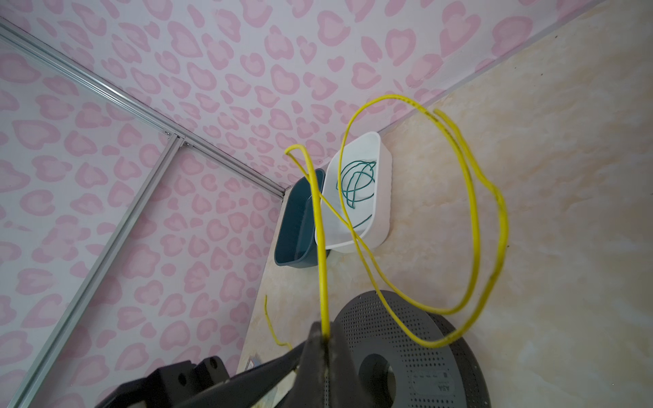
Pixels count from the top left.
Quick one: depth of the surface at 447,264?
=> 330 millimeters
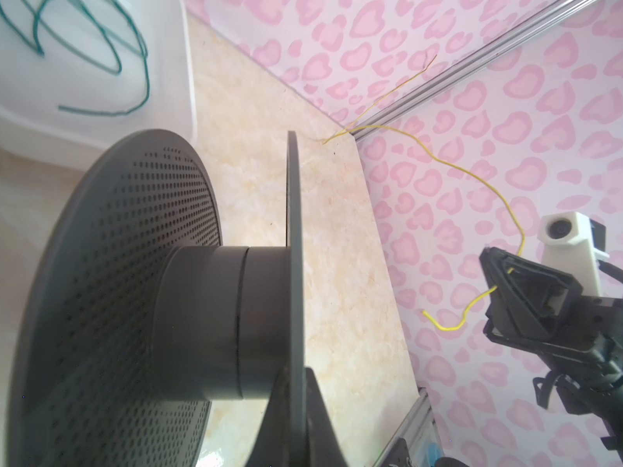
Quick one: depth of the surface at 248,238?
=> 368 millimeters
